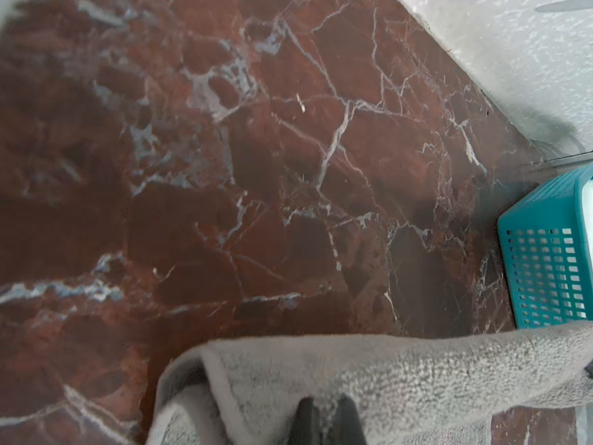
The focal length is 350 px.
For this image, is the camera closer to point (x=393, y=24) or not, when compared with point (x=172, y=53)? Return a boolean.

False

Find the depth of point (x=420, y=129).

Looks like 35.2 centimetres.

Compute the depth of point (x=217, y=140) in camera coordinates.

Roughly 20.6 centimetres.

Point (x=410, y=62) vs point (x=28, y=111): is the first one farther from the camera? Return a boolean.

True

Report the depth value at point (x=90, y=334).

Estimated at 15.9 centimetres.

I'd like to know the distance between point (x=90, y=334) and point (x=172, y=53).

They're about 13.5 centimetres apart.

What's the length of the vector from point (x=28, y=111) to point (x=420, y=129)?

Approximately 31.2 centimetres.

